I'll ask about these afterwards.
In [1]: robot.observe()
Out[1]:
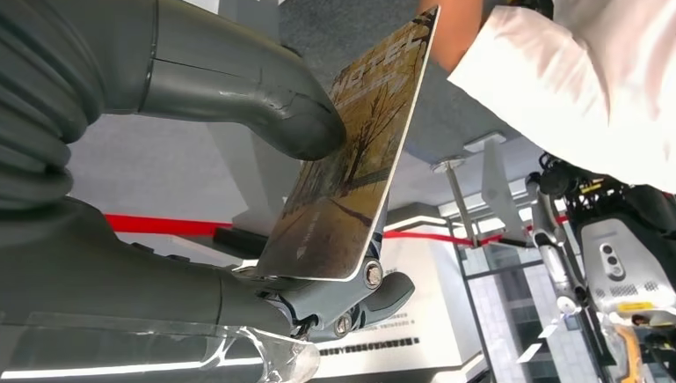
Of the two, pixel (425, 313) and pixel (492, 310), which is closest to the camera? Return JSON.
{"answer": "pixel (425, 313)"}
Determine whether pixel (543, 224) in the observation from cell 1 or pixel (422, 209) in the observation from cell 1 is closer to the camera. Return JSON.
{"answer": "pixel (543, 224) in the observation from cell 1"}
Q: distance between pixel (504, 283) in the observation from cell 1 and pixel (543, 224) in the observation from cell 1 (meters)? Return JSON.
{"answer_m": 4.70}
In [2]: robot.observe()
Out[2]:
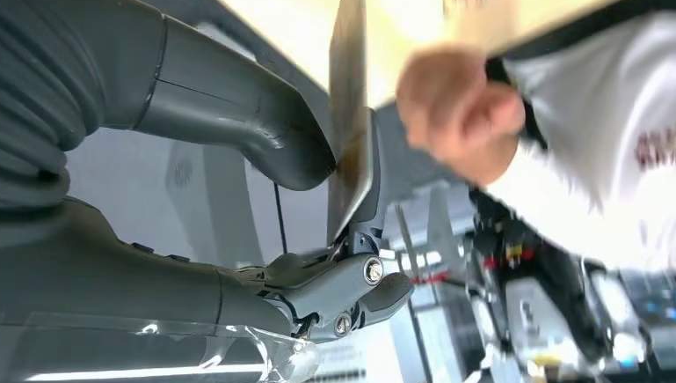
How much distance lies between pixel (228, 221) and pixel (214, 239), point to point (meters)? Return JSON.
{"answer_m": 0.09}
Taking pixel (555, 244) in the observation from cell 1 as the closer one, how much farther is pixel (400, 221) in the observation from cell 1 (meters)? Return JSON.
{"answer_m": 3.68}
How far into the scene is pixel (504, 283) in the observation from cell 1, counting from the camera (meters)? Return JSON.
{"answer_m": 5.94}
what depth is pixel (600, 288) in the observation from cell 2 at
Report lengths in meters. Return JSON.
{"answer_m": 1.47}
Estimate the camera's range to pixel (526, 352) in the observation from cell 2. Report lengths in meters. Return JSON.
{"answer_m": 1.63}
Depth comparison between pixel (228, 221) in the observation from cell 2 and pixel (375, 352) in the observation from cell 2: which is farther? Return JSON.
{"answer": "pixel (375, 352) in the observation from cell 2"}
